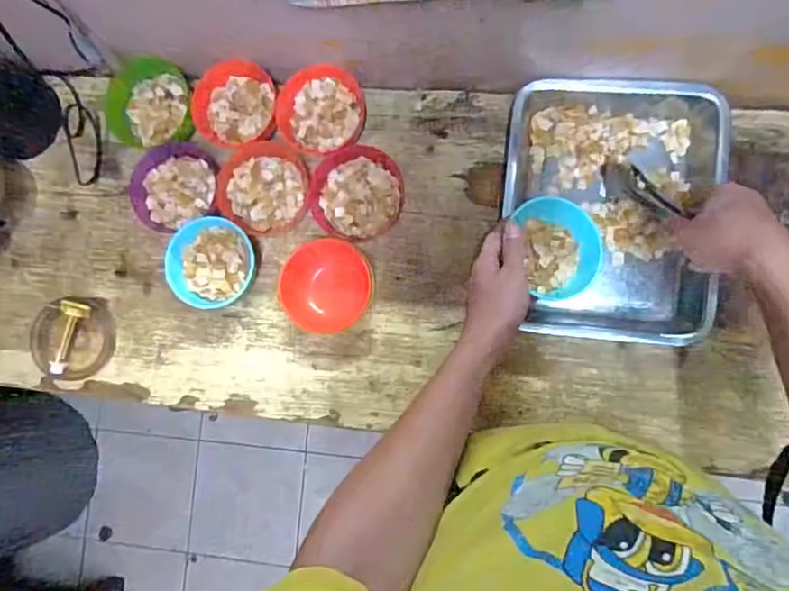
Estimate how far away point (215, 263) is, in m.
0.697
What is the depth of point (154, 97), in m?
0.731
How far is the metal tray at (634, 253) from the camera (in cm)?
66.7
